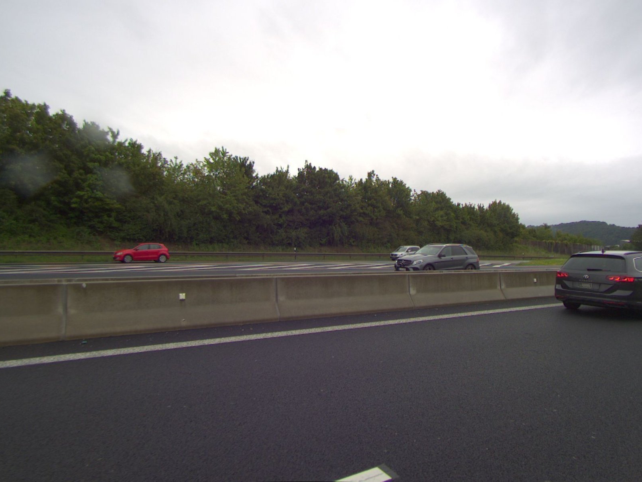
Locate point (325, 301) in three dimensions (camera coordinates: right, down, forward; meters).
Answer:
(0.08, 1.21, 8.18)

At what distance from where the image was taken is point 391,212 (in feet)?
215

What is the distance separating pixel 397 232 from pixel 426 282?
51.5 m

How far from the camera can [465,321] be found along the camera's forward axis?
770cm

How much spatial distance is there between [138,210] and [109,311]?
33.1 meters

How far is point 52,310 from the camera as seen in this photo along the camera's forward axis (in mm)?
5748

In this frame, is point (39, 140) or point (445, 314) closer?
point (445, 314)

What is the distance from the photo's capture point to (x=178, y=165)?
41.8 metres

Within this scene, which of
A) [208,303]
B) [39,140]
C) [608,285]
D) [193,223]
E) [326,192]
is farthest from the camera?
[326,192]

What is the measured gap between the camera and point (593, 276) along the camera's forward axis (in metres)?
8.40

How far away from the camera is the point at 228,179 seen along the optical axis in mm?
42714

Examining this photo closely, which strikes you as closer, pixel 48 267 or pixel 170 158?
pixel 48 267

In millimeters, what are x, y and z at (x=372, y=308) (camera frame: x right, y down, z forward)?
(1130, 1425, 8665)

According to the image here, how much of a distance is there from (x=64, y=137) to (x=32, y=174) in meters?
4.41

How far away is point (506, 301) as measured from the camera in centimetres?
1063

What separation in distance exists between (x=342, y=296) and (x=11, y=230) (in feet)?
109

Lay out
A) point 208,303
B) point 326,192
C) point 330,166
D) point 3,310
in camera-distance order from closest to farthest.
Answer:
point 3,310 → point 208,303 → point 326,192 → point 330,166

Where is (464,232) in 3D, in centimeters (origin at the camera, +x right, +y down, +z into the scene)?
(2572, -150, 7189)

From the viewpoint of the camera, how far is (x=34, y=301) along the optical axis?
222 inches

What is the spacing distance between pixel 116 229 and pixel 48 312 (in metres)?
34.0

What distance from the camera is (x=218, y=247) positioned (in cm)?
4043

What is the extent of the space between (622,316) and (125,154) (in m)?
43.2

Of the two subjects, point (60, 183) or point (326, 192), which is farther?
point (326, 192)
